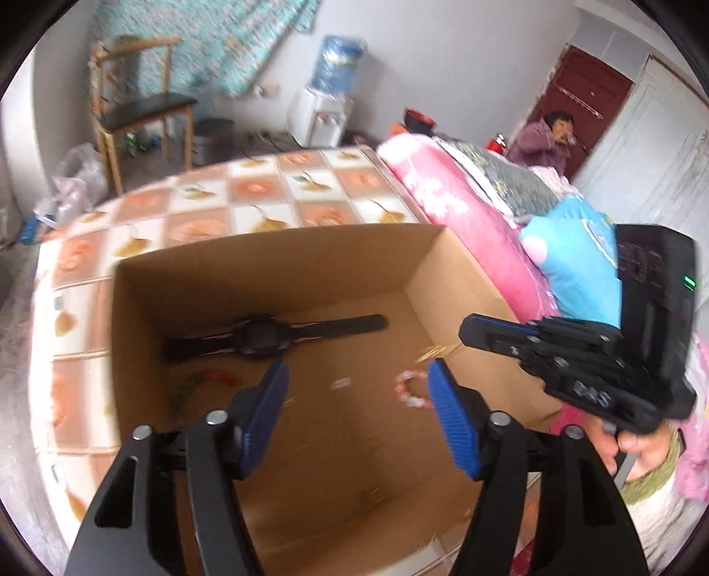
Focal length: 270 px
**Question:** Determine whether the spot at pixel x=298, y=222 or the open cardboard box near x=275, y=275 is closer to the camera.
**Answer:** open cardboard box near x=275, y=275

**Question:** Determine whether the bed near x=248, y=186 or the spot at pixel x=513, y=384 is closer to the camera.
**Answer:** spot at pixel x=513, y=384

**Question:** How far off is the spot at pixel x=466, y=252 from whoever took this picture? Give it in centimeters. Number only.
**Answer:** 24.3

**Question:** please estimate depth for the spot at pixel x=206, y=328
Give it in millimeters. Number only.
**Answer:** 228

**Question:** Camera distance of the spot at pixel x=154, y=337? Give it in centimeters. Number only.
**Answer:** 19.2

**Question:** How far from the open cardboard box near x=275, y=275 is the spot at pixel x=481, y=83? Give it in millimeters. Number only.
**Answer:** 2462

